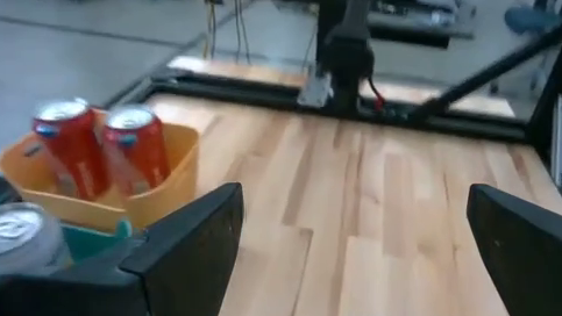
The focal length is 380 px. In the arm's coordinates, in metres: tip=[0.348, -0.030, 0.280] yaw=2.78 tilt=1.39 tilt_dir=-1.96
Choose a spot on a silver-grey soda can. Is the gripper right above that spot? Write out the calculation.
Silver-grey soda can: pixel (11, 242)
Spot straight below the gripper: below the picture
Gap right in the picture ≈ -0.226 m
Gap up in the picture ≈ 0.113 m
Picture right, in the arm's axes = (cos(yaw), sin(yaw)) = (cos(2.78), sin(2.78)) = (-0.935, 0.354)
Picture up, in the arm's axes = (-sin(yaw), cos(yaw)) = (-0.354, -0.935)
Move = gap right × picture right + gap up × picture up = -0.226 × (-0.935, 0.354) + 0.113 × (-0.354, -0.935) = (0.171, -0.186) m
New position = tip + move = (0.348, -0.030) + (0.171, -0.186) = (0.519, -0.216) m
Distance to move = √(0.171² + (-0.186)²) = 0.253 m
Lined up (within 0.02 m)? 0.253 ≥ 0.02, so no
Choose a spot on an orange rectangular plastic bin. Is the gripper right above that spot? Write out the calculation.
Orange rectangular plastic bin: pixel (146, 207)
Spot straight below the gripper: below the picture
Gap right in the picture ≈ -0.180 m
Gap up in the picture ≈ 0.226 m
Picture right, in the arm's axes = (cos(yaw), sin(yaw)) = (cos(2.78), sin(2.78)) = (-0.935, 0.354)
Picture up, in the arm's axes = (-sin(yaw), cos(yaw)) = (-0.354, -0.935)
Move = gap right × picture right + gap up × picture up = -0.180 × (-0.935, 0.354) + 0.226 × (-0.354, -0.935) = (0.088, -0.275) m
New position = tip + move = (0.348, -0.030) + (0.088, -0.275) = (0.436, -0.305) m
Distance to move = √(0.088² + (-0.275)²) = 0.289 m
Lined up (within 0.02 m)? 0.289 ≥ 0.02, so no
